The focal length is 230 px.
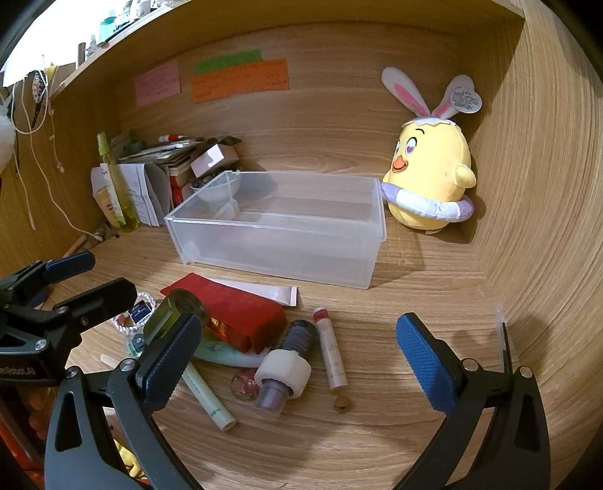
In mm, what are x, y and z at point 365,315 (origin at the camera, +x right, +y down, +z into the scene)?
(70, 67, 226)

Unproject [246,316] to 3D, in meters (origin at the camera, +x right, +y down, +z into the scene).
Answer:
(-0.044, 0.057, 0.192)

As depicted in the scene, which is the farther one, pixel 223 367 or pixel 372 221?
pixel 372 221

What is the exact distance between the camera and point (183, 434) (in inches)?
5.13

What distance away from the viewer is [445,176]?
0.247 meters

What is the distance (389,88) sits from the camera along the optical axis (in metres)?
0.305

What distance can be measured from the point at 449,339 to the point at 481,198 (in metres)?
0.224

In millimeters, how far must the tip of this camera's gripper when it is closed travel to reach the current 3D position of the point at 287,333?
69

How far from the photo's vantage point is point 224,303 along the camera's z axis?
20.9cm

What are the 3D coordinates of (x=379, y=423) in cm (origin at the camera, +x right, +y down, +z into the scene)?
(6.4, 13.6, 13.7)

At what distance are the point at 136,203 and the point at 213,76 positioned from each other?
0.994ft

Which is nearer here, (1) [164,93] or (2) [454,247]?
(2) [454,247]

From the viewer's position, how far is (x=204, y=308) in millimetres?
186

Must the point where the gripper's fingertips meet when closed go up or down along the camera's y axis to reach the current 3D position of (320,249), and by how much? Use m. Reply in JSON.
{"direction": "up", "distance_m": 0.037}

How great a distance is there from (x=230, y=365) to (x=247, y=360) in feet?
0.059

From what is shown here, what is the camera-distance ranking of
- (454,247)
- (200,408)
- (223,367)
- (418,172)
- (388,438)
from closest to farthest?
(388,438) → (200,408) → (223,367) → (418,172) → (454,247)

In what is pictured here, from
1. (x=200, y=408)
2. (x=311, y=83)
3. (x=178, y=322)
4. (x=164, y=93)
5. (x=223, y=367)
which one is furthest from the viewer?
(x=164, y=93)

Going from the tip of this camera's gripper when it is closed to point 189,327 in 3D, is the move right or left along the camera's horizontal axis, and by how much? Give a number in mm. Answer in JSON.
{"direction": "left", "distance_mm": 50}

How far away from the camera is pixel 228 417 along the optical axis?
0.449 feet

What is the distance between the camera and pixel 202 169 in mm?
400

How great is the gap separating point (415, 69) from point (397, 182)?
0.762 ft

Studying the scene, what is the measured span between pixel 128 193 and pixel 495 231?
0.636 m

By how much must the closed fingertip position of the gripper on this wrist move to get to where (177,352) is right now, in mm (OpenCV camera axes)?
(-50, 5, -50)

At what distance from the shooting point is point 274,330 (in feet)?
0.666

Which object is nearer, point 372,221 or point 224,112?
point 372,221

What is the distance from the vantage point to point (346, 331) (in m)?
0.214

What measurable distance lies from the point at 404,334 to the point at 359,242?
12.6cm
